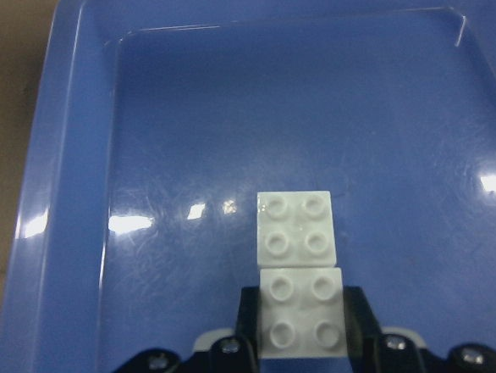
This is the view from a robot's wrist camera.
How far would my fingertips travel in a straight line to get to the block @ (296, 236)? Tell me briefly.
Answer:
I estimate 3.0 centimeters.
